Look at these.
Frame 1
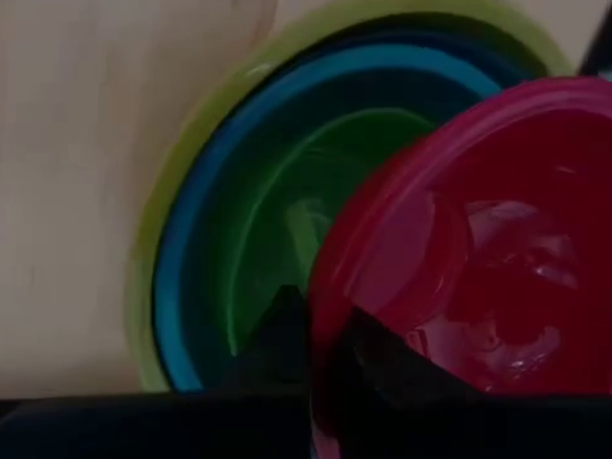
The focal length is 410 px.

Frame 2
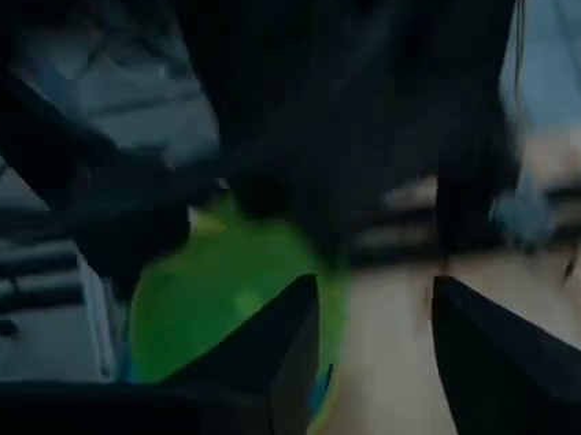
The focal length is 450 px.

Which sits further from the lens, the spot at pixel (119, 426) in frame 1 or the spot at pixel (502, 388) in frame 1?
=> The spot at pixel (502, 388) in frame 1 is further.
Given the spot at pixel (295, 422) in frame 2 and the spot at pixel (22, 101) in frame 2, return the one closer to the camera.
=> That would be the spot at pixel (295, 422) in frame 2.
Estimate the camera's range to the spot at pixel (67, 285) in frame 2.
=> The depth is 22.0 in.
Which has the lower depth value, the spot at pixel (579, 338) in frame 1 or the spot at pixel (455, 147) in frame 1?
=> The spot at pixel (455, 147) in frame 1 is the nearer one.
